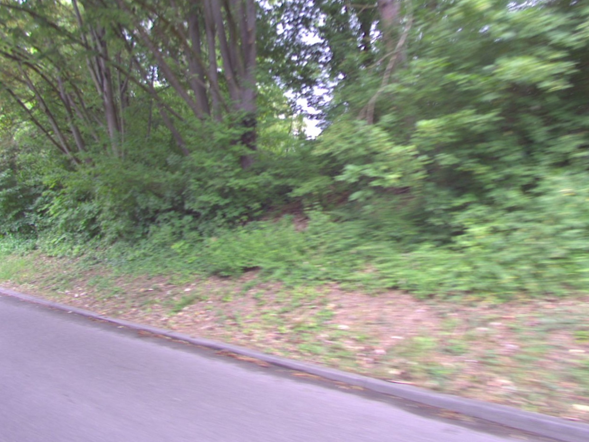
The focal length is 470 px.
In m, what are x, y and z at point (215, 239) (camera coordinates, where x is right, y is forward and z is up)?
(-1.56, 9.32, -0.35)

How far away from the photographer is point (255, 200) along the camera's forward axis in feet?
33.4

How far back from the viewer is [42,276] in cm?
1209

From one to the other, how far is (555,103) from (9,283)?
42.1 feet

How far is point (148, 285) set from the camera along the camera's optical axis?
8580 mm

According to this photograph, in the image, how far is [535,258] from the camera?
4.95 m

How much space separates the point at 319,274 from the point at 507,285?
2453 millimetres

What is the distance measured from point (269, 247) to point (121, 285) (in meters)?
3.30

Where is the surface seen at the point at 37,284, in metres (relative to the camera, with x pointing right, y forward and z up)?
(-6.16, 11.34, -1.48)

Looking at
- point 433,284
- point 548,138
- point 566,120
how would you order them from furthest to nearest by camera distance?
point 566,120
point 548,138
point 433,284

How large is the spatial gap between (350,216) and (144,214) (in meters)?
5.44

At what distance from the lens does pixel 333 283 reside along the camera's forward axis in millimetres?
6324

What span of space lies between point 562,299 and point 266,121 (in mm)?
5675

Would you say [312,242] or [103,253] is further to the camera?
[103,253]

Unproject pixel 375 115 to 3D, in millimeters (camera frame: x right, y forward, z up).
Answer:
(1124, 6605, 1428)

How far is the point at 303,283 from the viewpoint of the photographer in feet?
21.5

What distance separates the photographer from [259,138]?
34.2 feet

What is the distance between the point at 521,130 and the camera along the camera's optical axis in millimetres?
5994

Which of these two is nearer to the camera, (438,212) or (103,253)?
(438,212)

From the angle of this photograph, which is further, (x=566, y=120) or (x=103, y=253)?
(x=103, y=253)

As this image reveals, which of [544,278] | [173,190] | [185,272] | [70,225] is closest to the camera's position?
[544,278]

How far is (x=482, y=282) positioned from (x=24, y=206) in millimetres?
15919

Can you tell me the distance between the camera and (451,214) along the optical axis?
5.80 metres
